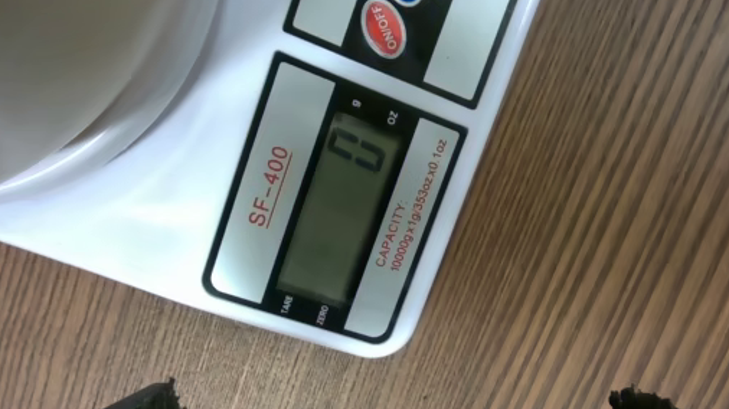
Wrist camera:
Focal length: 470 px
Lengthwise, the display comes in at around 5.1 cm.
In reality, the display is 2.1 cm wide.
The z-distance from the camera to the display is 13.1 cm.
